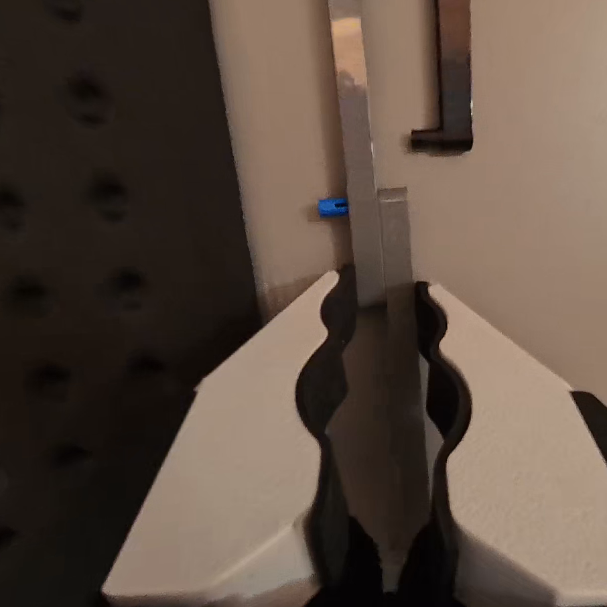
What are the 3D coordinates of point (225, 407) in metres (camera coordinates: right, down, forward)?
(-0.012, 0.018, 0.094)

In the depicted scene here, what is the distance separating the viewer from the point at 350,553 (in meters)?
0.167

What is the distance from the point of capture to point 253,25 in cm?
14.8

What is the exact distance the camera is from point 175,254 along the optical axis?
14.1cm

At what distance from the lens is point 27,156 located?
0.139 meters

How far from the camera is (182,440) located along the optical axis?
3.46 inches

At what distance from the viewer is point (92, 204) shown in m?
0.140

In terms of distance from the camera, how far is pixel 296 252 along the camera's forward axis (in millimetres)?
156

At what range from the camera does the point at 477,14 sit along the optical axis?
5.52 inches

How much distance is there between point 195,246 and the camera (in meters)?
0.142
